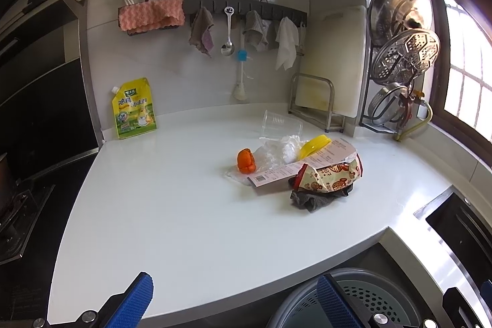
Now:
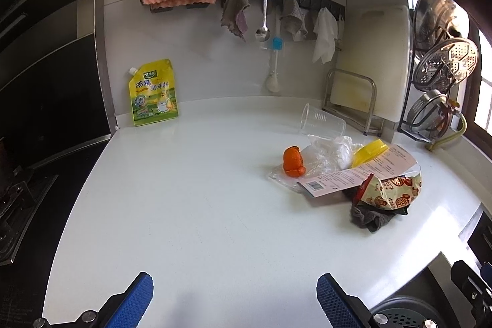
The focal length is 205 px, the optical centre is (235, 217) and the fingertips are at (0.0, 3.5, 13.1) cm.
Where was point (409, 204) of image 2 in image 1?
[348, 186]
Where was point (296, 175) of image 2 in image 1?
[247, 172]
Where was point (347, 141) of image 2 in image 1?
[294, 139]
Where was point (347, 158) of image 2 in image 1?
[291, 154]
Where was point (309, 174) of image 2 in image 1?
[259, 170]
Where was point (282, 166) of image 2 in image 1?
[237, 166]
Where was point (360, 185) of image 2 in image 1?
[296, 174]
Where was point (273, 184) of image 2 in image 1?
[228, 181]
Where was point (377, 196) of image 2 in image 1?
[313, 182]
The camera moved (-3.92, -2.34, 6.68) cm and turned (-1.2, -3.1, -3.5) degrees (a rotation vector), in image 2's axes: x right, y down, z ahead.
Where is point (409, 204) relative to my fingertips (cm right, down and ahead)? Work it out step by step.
Same point in image 1: (348, 186)
Lens distortion: too large to triangulate
Depth ≈ 19.1 cm
Right of the camera ≈ 22.4 cm
Down from the camera ≈ -1.6 cm
Offset = (right, down, depth) - fingertips = (22.4, -1.6, 19.1) - (0.0, 3.5, 13.1) = (22.4, -5.1, 6.0) cm
Between the fingers? no
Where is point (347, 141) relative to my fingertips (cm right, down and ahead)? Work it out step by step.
Same point in image 1: (294, 139)
Lens distortion: too large to triangulate
Depth ≈ 26.6 cm
Right of the camera ≈ 17.4 cm
Down from the camera ≈ -11.7 cm
Offset = (right, down, depth) - fingertips = (17.4, -11.7, 26.6) - (0.0, 3.5, 13.1) = (17.4, -15.2, 13.5) cm
Between the fingers? no
